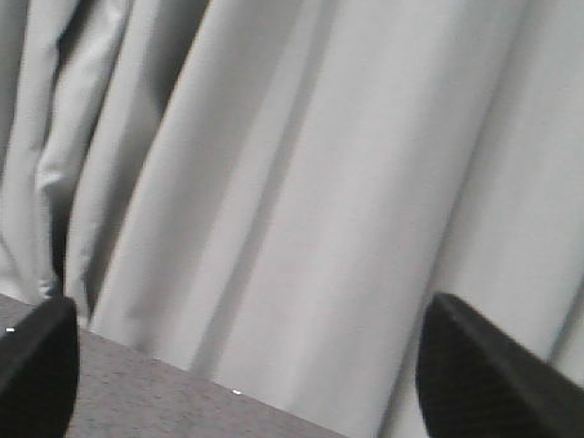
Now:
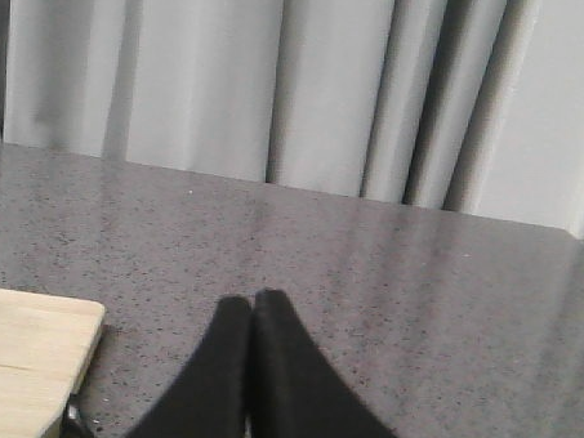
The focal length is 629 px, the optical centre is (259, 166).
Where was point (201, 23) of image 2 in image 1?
[337, 253]
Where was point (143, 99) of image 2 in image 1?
[251, 315]
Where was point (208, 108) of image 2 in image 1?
[324, 348]
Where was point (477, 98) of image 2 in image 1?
out of view
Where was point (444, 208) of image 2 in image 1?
out of view
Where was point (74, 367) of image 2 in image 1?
out of view
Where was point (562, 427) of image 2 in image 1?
out of view
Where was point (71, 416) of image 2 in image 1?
out of view
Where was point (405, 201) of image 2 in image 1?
out of view
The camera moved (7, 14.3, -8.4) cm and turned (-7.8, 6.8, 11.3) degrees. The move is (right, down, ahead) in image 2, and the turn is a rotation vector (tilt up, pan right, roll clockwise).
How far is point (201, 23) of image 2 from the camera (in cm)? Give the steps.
Same point in image 1: (337, 253)
Lens distortion: small
Without the rotation = (337, 253) rotated by (7.8, -6.8, -11.3) degrees = (269, 158)
Shift in y = 158 − 23 = 135 px
Pixels from centre = 158 − 166 = -8 px
Depth = (focal length × move down − pixels from centre × move ahead) ÷ shift = (629 × 14.3 − (-8) × (-8.4)) ÷ 135 = (8994.7 − 67.2) ÷ 135 = 8927.5 ÷ 135 = 66.1 cm
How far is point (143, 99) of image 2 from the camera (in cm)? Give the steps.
Same point in image 1: (251, 315)
Lens distortion: small
Without the rotation = (251, 315) rotated by (7.8, -6.8, -11.3) degrees = (198, 234)
Shift in y = 234 − 99 = 135 px
Pixels from centre = 234 − 166 = 68 px
Depth = (focal length × move down − pixels from centre × move ahead) ÷ shift = (629 × 14.3 − 68 × (-8.4)) ÷ 135 = (8994.7 − (-571.2)) ÷ 135 = 9565.9 ÷ 135 = 70.9 cm
